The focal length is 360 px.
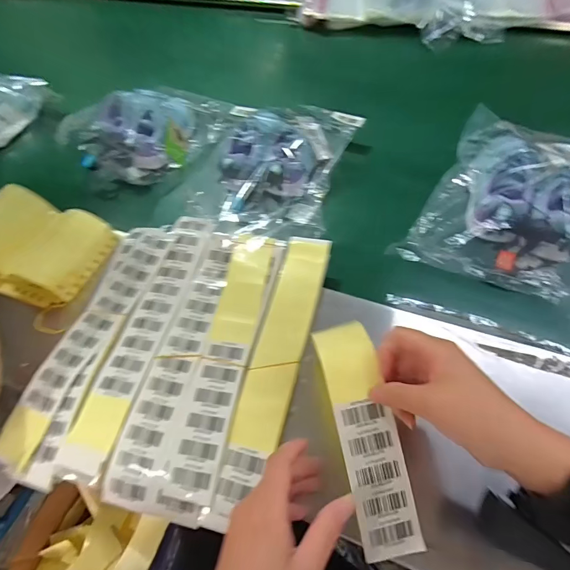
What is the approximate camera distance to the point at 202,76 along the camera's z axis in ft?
4.117

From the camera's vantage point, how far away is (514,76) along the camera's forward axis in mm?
918

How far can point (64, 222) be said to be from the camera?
0.480 meters

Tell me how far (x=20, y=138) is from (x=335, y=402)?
2.608 feet

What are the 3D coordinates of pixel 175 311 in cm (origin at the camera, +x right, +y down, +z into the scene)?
(-13.3, 3.2, 43.3)

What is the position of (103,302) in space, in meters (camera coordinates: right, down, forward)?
(-0.229, 0.022, 0.448)

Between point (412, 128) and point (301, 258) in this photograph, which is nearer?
point (301, 258)

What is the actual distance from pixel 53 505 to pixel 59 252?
47.8 cm

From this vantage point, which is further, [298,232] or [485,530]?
[298,232]

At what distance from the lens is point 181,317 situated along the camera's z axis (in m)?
0.427

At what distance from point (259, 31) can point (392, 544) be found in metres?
1.313

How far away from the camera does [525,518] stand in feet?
0.830

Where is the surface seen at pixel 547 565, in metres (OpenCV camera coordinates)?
(0.178, 0.191, 0.242)

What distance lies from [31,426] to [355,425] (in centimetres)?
33.8

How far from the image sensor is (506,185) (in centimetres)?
47.1

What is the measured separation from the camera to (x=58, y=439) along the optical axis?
0.372 metres

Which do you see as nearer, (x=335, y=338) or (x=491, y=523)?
(x=491, y=523)

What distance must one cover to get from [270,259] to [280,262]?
0.014 m

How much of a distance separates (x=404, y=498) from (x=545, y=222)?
35.9cm

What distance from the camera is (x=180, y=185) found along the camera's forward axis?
2.059ft

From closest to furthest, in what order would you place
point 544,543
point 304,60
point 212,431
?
point 544,543 < point 212,431 < point 304,60

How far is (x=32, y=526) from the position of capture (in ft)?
1.962

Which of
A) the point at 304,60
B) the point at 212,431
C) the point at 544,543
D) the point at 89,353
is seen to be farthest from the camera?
the point at 304,60
